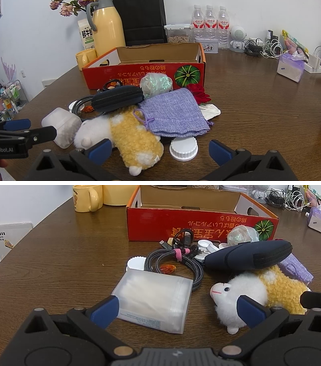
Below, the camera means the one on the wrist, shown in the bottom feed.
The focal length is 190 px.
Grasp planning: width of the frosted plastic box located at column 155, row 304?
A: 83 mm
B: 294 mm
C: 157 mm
A
